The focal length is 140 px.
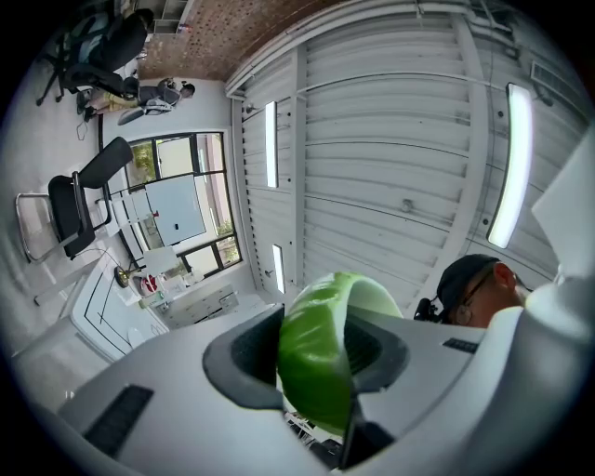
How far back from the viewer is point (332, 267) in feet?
6.962

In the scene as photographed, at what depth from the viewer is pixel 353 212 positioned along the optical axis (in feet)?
5.235

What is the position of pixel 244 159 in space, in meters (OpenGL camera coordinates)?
(-1.258, 1.744, -2.806)

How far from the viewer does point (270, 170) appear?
1808 mm

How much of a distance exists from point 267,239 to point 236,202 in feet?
3.910

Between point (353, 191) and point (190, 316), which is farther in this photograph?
point (190, 316)

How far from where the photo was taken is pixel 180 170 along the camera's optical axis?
7.249 ft

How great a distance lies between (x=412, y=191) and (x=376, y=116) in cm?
81.8

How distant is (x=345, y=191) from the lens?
1574mm

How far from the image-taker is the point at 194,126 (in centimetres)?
192.8

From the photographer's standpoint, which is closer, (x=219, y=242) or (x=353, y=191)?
(x=353, y=191)

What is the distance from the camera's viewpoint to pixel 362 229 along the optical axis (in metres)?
1.594

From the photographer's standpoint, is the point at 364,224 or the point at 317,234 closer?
the point at 364,224

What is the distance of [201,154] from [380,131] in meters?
3.281

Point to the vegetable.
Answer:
(320, 358)

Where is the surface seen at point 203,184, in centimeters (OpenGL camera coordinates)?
(-216.4, 116.8, -266.9)

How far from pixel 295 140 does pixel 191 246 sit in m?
3.175

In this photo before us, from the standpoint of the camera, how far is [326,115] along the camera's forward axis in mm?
1342
